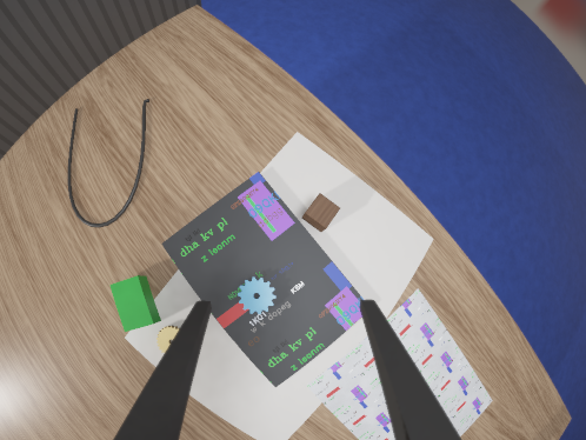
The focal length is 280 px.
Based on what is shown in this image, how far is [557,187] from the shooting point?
1.516 m

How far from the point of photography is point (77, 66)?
0.363 metres

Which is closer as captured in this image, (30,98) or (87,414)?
(87,414)

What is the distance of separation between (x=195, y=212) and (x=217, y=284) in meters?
0.102

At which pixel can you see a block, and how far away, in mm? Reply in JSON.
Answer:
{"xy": [134, 302], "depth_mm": 311}

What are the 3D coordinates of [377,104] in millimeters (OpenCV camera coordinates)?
(467, -631, 1425)

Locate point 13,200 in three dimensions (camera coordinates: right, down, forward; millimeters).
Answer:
(-503, -24, 334)

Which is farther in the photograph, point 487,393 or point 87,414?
point 487,393

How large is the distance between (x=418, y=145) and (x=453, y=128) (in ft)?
1.075

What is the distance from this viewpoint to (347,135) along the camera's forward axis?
1.385 feet

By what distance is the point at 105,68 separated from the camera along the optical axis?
40.3 centimetres

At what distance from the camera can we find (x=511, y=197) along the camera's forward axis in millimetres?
1423

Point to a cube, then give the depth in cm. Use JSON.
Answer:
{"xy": [320, 213], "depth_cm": 35.7}

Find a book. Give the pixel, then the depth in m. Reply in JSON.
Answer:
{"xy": [275, 255], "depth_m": 0.364}

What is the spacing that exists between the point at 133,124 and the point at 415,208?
0.467 metres

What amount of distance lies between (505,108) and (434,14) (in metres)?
0.984

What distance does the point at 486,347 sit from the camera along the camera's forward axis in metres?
0.377

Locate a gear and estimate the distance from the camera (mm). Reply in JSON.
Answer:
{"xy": [260, 300], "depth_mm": 341}

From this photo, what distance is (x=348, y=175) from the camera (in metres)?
0.408

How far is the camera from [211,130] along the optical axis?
1.311 feet
